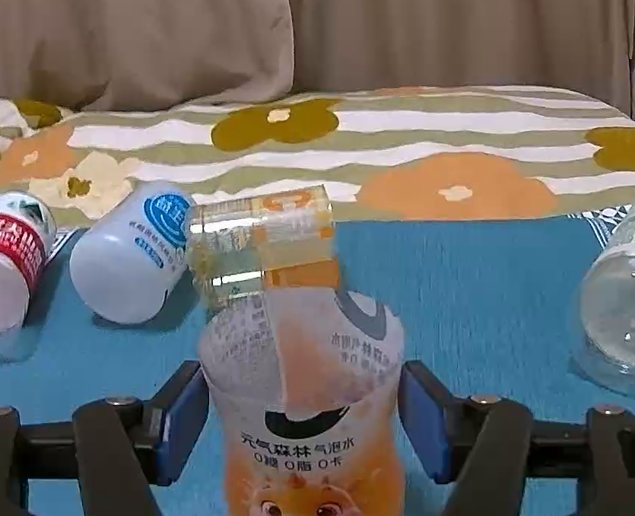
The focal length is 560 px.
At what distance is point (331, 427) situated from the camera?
0.384 ft

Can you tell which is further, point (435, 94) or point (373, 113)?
point (435, 94)

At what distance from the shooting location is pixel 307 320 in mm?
140

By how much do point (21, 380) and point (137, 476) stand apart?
24.0 centimetres

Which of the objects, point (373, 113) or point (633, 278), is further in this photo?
point (373, 113)

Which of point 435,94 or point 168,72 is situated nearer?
point 435,94

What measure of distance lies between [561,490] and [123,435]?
15.9 centimetres

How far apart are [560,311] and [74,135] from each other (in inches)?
44.56

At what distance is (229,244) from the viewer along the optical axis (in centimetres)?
28.3

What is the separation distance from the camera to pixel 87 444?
0.264 ft

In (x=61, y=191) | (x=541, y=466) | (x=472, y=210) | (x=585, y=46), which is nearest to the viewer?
(x=541, y=466)

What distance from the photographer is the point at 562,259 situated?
322 mm

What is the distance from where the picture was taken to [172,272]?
29.9cm

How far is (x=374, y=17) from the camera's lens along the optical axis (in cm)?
131.2

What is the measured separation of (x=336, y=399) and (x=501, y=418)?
4.2 cm

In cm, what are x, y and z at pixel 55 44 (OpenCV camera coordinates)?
(-71.9, -58.6, 136.9)

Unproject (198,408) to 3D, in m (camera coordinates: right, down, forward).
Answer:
(-0.026, 0.033, 0.120)

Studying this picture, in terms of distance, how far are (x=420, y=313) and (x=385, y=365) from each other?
172 millimetres

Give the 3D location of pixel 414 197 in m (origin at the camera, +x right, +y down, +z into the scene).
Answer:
(0.139, -0.086, 0.802)

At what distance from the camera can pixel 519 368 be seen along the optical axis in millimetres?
250

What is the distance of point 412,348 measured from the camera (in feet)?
0.89

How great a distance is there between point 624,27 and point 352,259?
1238mm

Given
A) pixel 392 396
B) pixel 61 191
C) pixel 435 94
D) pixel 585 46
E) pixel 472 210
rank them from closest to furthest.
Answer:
1. pixel 392 396
2. pixel 472 210
3. pixel 61 191
4. pixel 435 94
5. pixel 585 46
